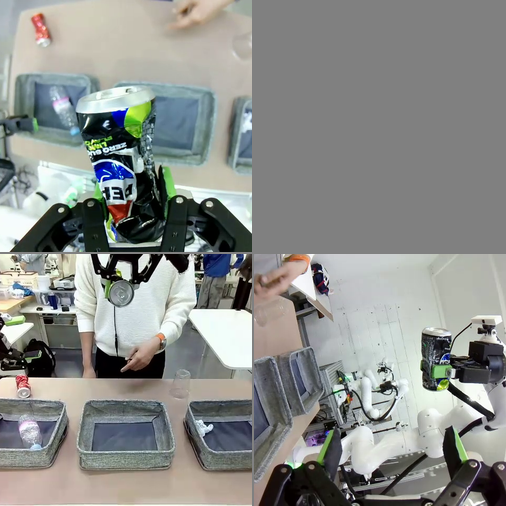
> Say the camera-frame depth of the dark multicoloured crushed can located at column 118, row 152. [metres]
about 0.103 m
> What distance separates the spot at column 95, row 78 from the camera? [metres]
about 0.602 m
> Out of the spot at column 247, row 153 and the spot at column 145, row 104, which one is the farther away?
the spot at column 247, row 153
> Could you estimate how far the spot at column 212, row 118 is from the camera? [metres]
about 0.495 m
